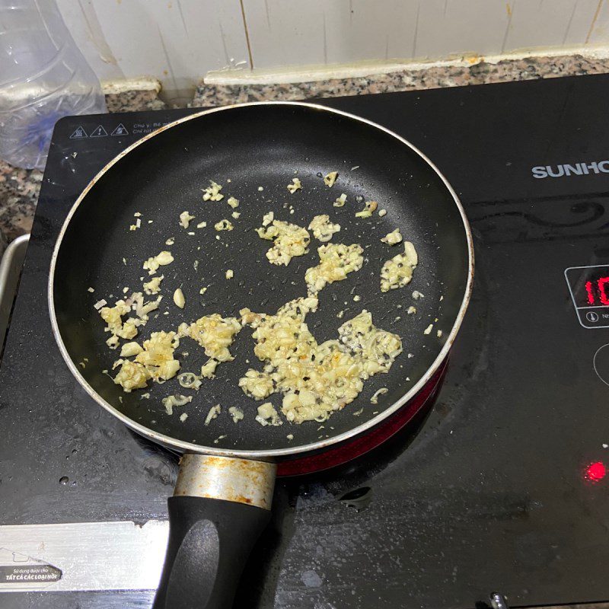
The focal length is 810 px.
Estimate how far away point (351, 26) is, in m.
0.547
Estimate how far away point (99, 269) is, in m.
0.469
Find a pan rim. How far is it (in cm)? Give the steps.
Pixel: (272, 451)
Edges: (56, 342), (473, 266)
Apparent span = sqrt((473 - 56)^2 + (342 - 266)^2) = 424 px
Actual span: about 19.5 cm
Distance = focal length * actual span / apparent span = 810 * 19.5 / 424 = 37.3 cm
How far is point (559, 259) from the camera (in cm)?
45.2
